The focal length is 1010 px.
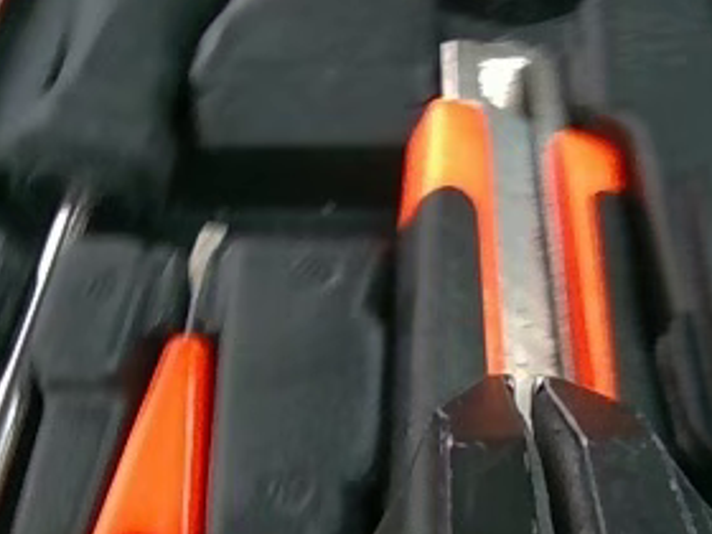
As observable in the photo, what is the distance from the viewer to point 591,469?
0.255 feet

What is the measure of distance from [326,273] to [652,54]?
2.33 inches

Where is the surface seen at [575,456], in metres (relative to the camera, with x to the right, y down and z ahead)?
(0.018, 0.016, 0.083)

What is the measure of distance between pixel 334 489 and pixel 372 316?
2.3 cm

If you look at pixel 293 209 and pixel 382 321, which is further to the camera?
pixel 293 209

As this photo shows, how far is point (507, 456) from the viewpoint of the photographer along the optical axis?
81mm

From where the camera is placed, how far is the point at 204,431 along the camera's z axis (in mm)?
116

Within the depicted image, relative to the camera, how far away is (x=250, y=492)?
10.6cm

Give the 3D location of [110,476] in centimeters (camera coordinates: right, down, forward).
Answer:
(-2.7, 2.4, 11.4)

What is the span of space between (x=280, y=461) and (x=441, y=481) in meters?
0.035

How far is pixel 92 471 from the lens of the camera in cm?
11.4

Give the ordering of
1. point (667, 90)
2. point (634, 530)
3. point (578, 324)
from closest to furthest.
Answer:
1. point (634, 530)
2. point (578, 324)
3. point (667, 90)

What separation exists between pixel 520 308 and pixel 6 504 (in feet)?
0.205

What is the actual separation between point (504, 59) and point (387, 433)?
0.064 metres

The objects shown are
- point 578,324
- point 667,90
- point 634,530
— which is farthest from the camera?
point 667,90

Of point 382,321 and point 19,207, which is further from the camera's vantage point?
point 19,207

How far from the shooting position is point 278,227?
0.482 feet

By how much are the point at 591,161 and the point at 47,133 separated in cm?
7.3

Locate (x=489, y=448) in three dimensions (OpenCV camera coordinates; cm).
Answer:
(1.1, 1.5, 8.3)

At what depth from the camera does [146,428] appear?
0.378 ft

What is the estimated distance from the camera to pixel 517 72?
14.9cm

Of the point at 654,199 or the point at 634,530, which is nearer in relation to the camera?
the point at 634,530

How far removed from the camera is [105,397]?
11.9 cm
